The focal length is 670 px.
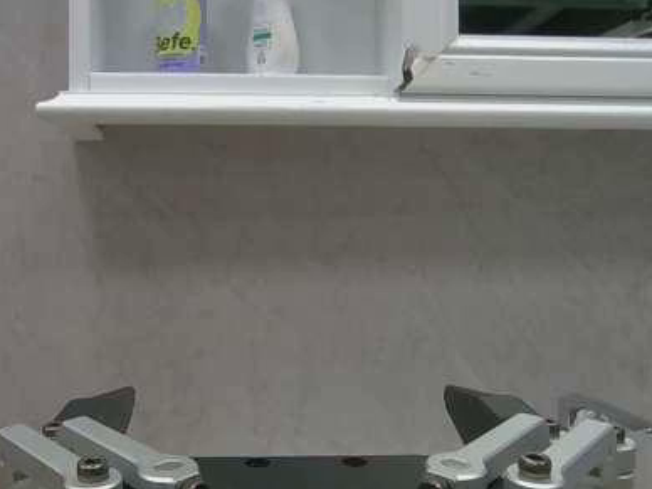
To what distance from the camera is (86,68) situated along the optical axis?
52.7cm

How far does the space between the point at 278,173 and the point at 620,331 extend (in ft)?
1.27

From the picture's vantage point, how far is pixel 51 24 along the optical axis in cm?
62.0

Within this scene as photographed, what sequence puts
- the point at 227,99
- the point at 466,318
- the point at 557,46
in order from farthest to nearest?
the point at 466,318 > the point at 557,46 > the point at 227,99

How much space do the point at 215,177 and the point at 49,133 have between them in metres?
0.17

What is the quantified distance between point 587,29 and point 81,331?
1.816ft

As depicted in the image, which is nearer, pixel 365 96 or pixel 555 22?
pixel 365 96

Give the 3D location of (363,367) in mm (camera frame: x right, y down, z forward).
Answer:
(36, 123, 666)

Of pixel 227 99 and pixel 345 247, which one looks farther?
pixel 345 247

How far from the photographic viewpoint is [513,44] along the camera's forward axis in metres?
0.57

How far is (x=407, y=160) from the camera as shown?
0.67 meters

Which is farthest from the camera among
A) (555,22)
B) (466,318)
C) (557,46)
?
(466,318)

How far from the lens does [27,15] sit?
0.62 metres

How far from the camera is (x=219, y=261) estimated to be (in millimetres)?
644

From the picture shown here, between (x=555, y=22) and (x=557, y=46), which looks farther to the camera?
(x=555, y=22)

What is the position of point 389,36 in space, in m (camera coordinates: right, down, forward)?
(0.055, -0.188, 0.604)

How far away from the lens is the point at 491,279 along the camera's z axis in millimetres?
686

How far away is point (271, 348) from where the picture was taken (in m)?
0.65

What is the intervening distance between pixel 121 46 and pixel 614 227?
52.9 cm

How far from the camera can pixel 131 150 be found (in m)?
0.63

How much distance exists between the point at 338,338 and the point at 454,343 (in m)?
0.12

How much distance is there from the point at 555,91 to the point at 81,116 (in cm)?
39.2

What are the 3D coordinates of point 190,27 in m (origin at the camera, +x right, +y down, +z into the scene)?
(-0.116, -0.185, 0.551)
